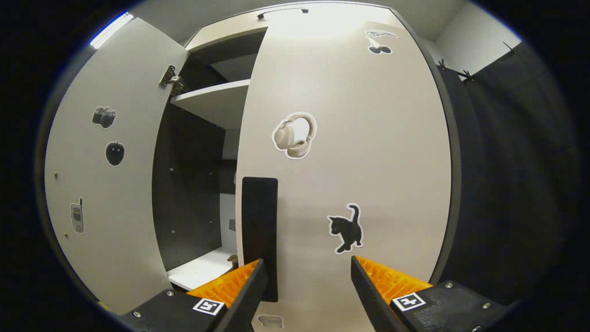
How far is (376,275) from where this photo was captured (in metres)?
0.101

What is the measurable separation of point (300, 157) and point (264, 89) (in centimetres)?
11.3

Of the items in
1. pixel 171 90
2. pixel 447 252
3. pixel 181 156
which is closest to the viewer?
pixel 447 252

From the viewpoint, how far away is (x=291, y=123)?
0.202 m

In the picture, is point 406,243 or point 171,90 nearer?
point 406,243

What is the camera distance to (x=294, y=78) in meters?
0.210

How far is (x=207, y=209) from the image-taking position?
500 millimetres

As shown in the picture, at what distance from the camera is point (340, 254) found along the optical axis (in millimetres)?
173

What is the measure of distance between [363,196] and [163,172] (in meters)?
0.395

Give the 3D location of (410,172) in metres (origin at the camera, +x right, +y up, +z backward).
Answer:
(0.125, -0.007, -0.170)

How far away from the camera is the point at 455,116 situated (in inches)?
6.46

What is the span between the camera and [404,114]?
179 mm

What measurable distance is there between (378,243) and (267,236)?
0.118 metres

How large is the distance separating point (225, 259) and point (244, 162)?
0.405 m

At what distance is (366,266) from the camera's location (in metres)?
0.117

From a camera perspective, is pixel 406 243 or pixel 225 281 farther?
pixel 406 243

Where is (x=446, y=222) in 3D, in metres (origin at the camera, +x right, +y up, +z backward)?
(0.178, -0.073, -0.150)

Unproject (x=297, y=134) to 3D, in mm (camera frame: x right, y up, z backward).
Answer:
(2, 39, -199)

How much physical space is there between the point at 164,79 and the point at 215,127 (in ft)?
0.866

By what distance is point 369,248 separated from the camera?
6.59 inches

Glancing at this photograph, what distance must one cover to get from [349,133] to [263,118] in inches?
3.99

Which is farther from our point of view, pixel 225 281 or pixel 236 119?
pixel 236 119

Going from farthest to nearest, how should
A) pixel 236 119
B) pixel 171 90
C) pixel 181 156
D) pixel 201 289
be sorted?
pixel 236 119 > pixel 181 156 > pixel 171 90 > pixel 201 289
